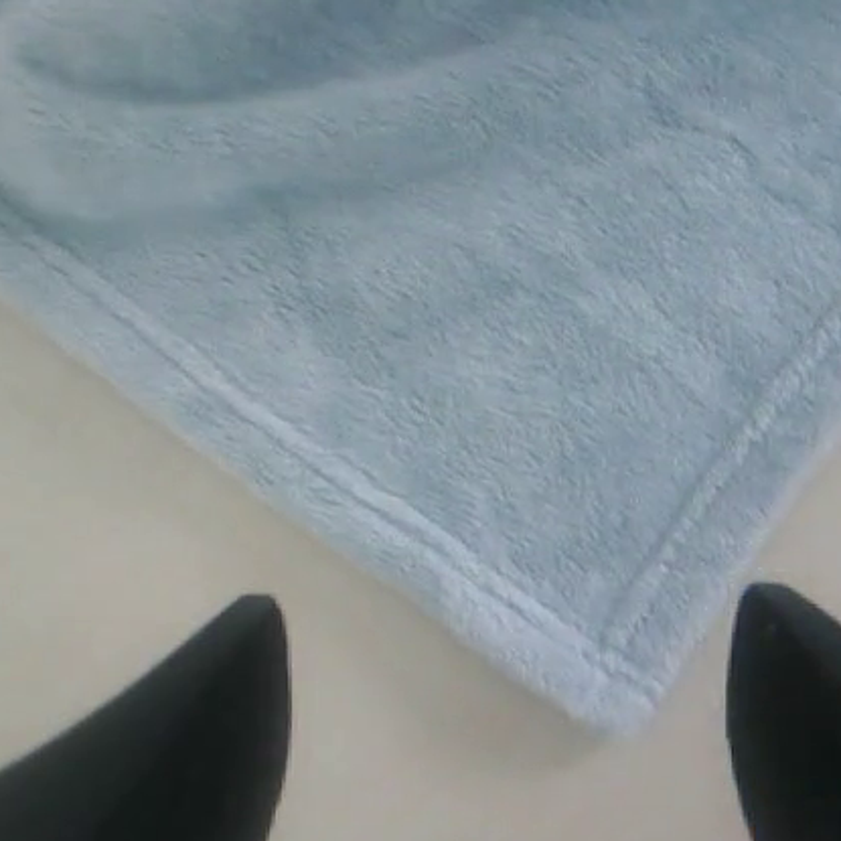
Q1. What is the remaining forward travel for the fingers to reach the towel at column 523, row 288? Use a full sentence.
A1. The gripper's remaining advance to be level with the towel is 173mm.

